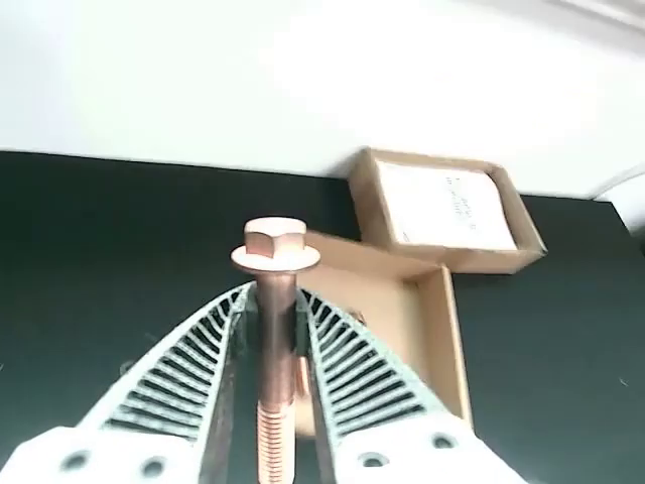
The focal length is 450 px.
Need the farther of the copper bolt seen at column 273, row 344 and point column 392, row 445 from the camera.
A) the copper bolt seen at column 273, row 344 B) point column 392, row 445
A) the copper bolt seen at column 273, row 344

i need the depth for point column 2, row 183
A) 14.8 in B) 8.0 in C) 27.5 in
A) 14.8 in

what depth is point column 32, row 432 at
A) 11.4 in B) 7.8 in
A) 11.4 in

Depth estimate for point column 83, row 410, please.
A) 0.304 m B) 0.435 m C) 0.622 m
A) 0.304 m

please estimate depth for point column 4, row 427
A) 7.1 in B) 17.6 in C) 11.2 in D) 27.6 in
C) 11.2 in

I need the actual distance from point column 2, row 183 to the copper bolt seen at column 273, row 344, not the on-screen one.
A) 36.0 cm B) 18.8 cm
A) 36.0 cm

